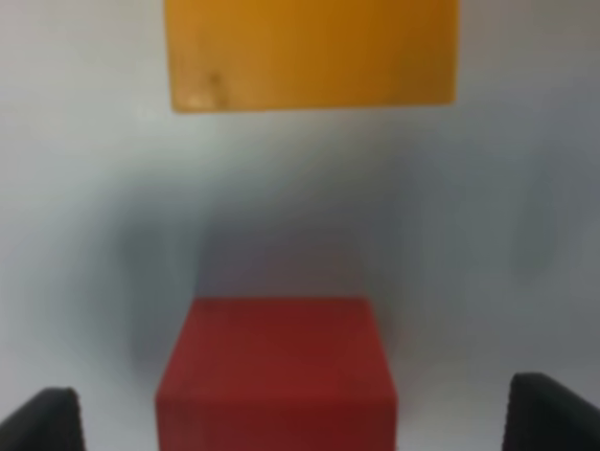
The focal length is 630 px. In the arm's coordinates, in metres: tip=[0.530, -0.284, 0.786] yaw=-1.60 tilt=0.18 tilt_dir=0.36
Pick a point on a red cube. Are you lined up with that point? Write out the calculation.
Red cube: at (276, 398)
Where the gripper would land: (280, 410)
Gap right in the image ≈ 0.000 m
Gap up in the image ≈ 0.013 m
Image right, in the arm's axes = (cos(yaw), sin(yaw)) = (cos(-1.60), sin(-1.60)) = (-0.029, -1.000)
Image up, in the arm's axes = (-sin(yaw), cos(yaw)) = (1.000, -0.029)
Move = gap right * image right + gap up * image up = 0.000 * (-0.029, -1.000) + 0.013 * (1.000, -0.029) = (0.013, 0.000) m
Target = tip + move = (0.530, -0.284) + (0.013, 0.000) = (0.543, -0.284) m
Length of the move = sqrt(0.013^2 + 0.000^2) = 0.013 m
Lined up (within 0.02 m)? 0.013 < 0.02, so yes
